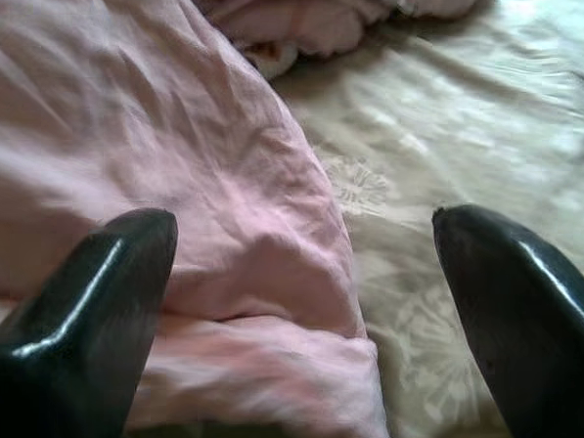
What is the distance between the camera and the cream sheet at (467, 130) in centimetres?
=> 32.7
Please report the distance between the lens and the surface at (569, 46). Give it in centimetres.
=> 45.6
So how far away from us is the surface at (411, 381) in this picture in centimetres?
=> 20.1
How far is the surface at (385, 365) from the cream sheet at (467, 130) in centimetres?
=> 21.8
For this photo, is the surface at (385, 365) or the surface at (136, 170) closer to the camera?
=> surface at (136, 170)
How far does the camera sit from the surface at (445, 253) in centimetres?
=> 9.8
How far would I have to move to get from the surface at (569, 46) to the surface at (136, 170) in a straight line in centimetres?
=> 52.4
